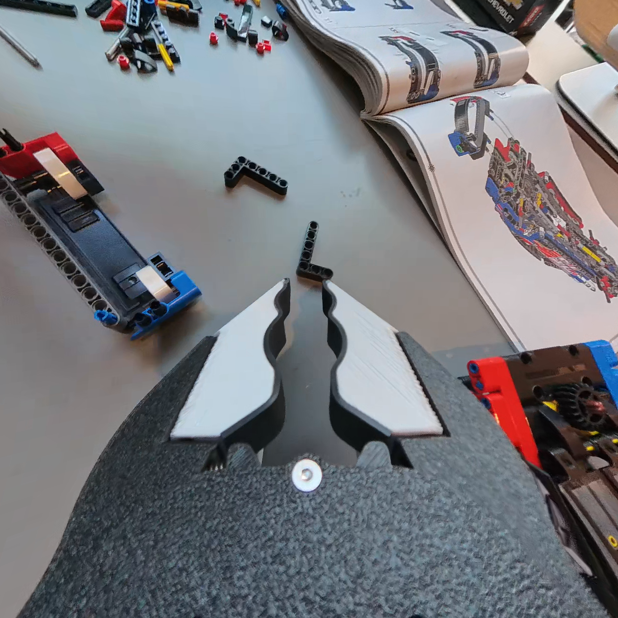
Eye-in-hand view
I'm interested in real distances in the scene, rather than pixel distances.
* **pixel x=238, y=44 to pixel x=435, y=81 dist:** 0.17 m
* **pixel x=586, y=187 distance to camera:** 0.25 m
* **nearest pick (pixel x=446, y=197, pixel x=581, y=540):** pixel x=581, y=540
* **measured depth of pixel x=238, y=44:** 0.22 m
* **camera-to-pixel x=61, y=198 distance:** 0.15 m
